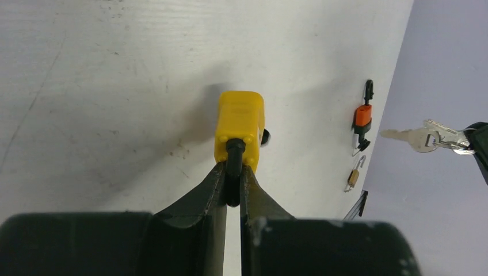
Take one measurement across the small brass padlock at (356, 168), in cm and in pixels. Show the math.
Real span: about 8.9 cm
Edge pixels: (347, 191), (362, 156)
Span in pixels = sqrt((362 - 347)^2 + (191 - 156)^2) = 38 px
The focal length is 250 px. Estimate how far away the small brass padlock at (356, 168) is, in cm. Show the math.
Depth = focal length * real span / span in pixels = 250 * 8.9 / 38 = 58.6 cm
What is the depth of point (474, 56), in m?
0.512
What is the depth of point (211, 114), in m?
0.180
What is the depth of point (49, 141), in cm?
11.1
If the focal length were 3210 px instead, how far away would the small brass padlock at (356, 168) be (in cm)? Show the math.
Depth = focal length * real span / span in pixels = 3210 * 8.9 / 38 = 751.8 cm
